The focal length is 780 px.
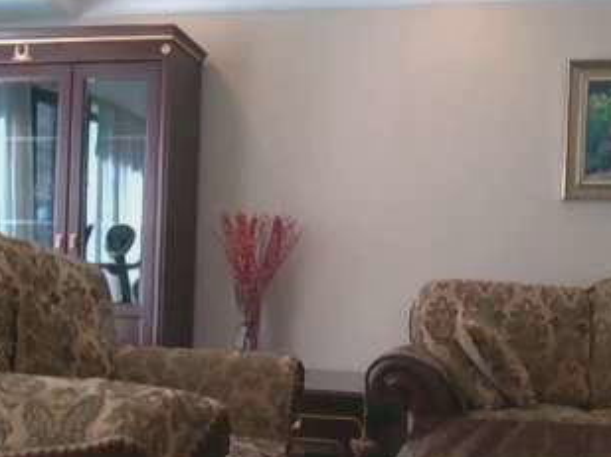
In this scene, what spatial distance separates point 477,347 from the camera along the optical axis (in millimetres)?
2878

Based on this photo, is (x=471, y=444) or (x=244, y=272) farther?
(x=244, y=272)

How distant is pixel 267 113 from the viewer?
401.3cm

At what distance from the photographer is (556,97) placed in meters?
3.70

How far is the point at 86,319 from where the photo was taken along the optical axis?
2382 millimetres

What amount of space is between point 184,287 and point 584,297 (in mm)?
1887

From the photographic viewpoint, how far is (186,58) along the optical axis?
12.762 ft

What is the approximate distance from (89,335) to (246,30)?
2298 mm

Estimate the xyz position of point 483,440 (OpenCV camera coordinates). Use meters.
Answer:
(0.474, 0.563, 2.010)

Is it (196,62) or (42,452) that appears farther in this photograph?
(196,62)

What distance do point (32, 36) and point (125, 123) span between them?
1.975 ft

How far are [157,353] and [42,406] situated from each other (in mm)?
1036

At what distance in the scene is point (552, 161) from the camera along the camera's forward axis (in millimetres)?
3677

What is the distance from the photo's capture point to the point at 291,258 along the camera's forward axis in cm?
390.7

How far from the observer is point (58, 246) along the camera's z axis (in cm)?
368.9

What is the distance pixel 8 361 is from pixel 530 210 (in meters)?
2.54

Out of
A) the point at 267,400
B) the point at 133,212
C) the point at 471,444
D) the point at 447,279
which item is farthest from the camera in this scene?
the point at 133,212

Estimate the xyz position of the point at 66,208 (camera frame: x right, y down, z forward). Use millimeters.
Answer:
(-1118, -85, 3743)

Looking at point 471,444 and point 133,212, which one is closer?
point 471,444

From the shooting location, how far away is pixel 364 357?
3.72 metres

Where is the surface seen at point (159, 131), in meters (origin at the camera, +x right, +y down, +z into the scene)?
(-0.663, -0.434, 3.665)

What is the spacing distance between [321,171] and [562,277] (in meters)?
1.27

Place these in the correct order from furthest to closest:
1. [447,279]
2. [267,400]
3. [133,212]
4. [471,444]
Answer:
1. [133,212]
2. [447,279]
3. [267,400]
4. [471,444]
